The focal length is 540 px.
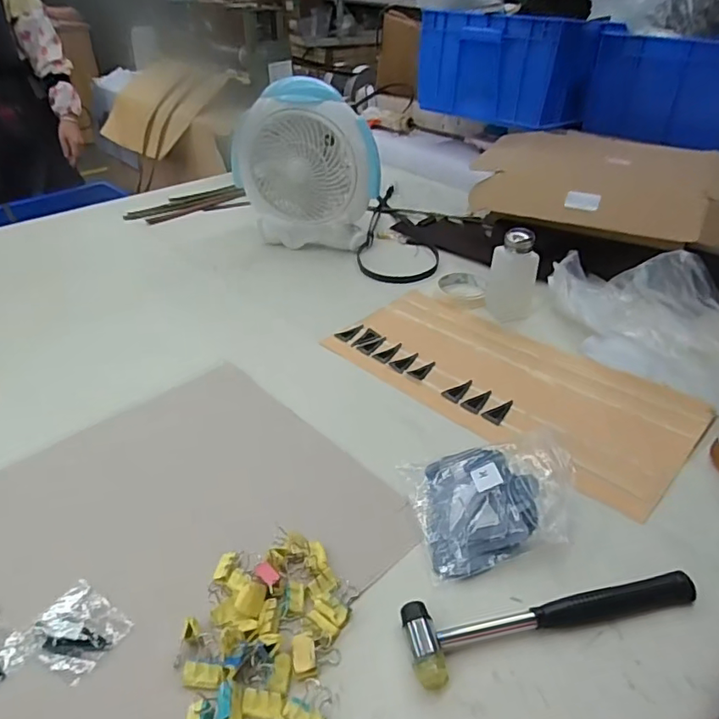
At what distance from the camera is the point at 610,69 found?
113.4 cm

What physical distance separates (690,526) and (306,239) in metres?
0.74

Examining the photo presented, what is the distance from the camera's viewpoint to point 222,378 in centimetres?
68.2

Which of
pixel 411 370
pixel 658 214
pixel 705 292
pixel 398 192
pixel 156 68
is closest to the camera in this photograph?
pixel 705 292

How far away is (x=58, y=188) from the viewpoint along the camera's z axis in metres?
1.86

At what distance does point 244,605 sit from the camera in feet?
1.43

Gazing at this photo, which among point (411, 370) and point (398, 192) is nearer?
point (411, 370)

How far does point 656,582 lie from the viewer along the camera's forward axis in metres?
0.45

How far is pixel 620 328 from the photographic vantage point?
28.31 inches

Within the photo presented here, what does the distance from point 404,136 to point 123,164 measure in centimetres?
113.1

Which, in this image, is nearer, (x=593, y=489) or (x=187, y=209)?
(x=593, y=489)

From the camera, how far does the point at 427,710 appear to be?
1.269 ft

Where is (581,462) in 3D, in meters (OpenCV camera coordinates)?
(0.235, 0.109, 0.578)

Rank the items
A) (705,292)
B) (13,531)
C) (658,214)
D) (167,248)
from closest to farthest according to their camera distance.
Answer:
(13,531), (705,292), (658,214), (167,248)

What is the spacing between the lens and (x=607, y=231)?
86.0cm

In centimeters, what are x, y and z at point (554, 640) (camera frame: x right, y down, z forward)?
(15.1, 21.8, 42.3)

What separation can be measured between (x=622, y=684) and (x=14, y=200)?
2077 mm

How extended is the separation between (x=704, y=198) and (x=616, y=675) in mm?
700

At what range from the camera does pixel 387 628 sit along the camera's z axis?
43.4 centimetres

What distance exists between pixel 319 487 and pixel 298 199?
57.2 centimetres

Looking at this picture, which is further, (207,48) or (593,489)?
(207,48)

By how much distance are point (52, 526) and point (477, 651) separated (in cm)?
39.8

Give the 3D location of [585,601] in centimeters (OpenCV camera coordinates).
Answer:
(18.3, 19.7, 44.3)
